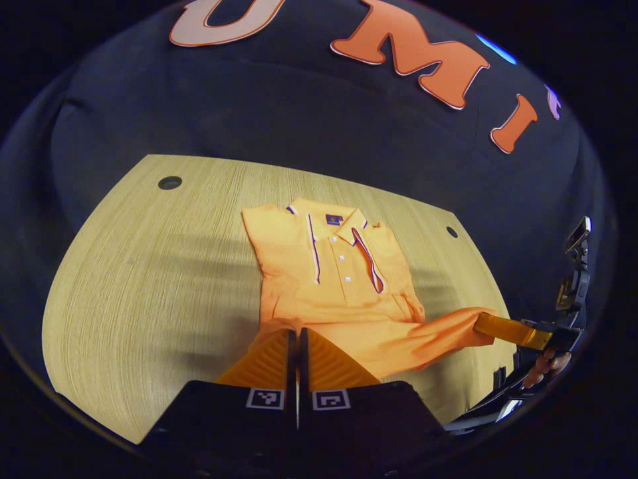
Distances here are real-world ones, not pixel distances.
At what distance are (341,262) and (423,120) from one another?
0.463 metres

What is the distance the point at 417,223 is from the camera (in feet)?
2.002

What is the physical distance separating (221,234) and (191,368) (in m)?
0.259

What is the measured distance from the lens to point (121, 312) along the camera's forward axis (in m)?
0.183

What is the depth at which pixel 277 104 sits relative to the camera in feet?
1.256

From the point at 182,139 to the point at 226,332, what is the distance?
0.523 metres

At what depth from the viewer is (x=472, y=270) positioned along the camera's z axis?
0.542 metres

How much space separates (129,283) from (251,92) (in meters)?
0.483

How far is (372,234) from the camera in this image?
0.464 metres

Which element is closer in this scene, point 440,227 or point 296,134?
point 296,134

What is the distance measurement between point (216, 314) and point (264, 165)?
48.2cm

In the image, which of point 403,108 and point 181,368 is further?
point 403,108

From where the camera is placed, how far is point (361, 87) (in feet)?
1.180

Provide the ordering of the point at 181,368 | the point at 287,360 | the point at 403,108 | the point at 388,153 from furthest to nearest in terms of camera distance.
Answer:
the point at 388,153 → the point at 403,108 → the point at 181,368 → the point at 287,360

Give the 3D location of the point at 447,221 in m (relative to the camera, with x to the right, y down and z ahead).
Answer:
(0.509, -0.083, 0.725)

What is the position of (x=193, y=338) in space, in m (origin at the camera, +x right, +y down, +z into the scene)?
(-0.157, 0.145, 0.211)

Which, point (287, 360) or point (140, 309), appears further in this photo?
point (140, 309)

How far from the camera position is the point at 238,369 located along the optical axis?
0.084m

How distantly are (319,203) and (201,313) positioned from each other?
0.362 metres

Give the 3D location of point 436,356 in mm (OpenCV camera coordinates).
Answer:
(169, 179, 217)

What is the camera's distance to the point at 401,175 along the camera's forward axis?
23.92 inches

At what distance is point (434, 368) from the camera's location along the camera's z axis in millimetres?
276

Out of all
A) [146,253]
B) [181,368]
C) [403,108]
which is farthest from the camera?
[403,108]
